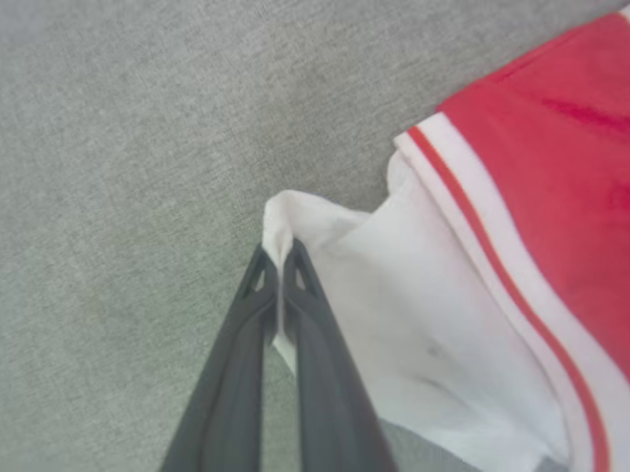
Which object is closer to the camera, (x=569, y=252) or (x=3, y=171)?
(x=569, y=252)

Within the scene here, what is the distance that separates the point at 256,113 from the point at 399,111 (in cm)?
5.2

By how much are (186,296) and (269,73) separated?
0.304 ft

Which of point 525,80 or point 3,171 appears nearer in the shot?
point 525,80

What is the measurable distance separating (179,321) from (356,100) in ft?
0.36

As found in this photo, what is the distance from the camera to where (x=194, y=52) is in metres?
0.12

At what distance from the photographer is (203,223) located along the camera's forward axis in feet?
0.40

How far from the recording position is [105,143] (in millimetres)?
128

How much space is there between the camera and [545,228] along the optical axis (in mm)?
107

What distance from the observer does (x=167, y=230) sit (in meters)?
0.12

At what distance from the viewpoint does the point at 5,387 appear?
0.14 meters

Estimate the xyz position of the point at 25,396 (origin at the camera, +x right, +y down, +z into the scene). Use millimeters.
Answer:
(-133, 75, 136)

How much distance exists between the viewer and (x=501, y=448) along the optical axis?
0.11 m

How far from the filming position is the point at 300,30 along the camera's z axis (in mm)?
118

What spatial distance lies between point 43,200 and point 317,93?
0.416 ft

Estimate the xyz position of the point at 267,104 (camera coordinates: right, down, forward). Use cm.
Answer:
(-1.8, -5.0, 12.0)

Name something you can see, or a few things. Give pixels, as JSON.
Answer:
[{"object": "sleeve", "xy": [400, 315]}]
